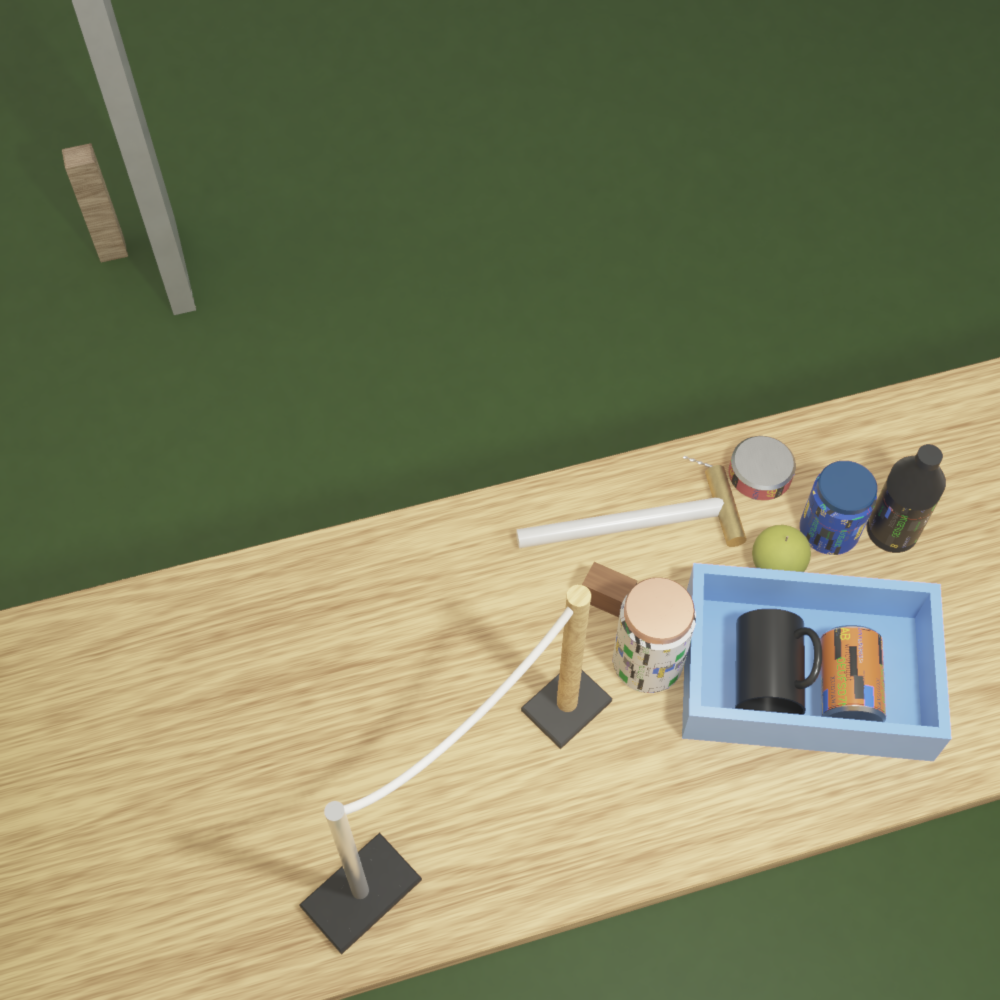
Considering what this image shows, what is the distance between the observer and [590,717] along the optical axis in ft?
5.490

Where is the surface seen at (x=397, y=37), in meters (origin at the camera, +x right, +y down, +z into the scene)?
(-0.256, -1.155, 3.476)

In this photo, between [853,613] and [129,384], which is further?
[129,384]

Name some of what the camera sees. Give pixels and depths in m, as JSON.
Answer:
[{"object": "bottle", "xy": [907, 500], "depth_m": 1.696}, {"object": "jar", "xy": [653, 635], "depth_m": 1.576}]

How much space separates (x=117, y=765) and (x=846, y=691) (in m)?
0.866

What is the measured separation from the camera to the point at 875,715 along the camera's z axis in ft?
5.323

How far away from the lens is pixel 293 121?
332.9 centimetres

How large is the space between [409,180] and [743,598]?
1793 millimetres

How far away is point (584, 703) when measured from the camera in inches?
66.20

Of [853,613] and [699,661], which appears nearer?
[699,661]

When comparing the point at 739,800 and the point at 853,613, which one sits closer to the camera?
the point at 739,800

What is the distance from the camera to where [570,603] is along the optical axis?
4.691 feet

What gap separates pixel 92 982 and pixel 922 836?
4.942ft

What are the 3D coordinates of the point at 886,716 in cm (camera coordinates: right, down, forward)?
(46.8, 26.2, 168.6)

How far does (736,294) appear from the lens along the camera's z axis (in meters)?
3.064

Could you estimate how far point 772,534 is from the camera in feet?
5.723

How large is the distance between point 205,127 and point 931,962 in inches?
94.60

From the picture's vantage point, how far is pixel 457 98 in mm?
3369
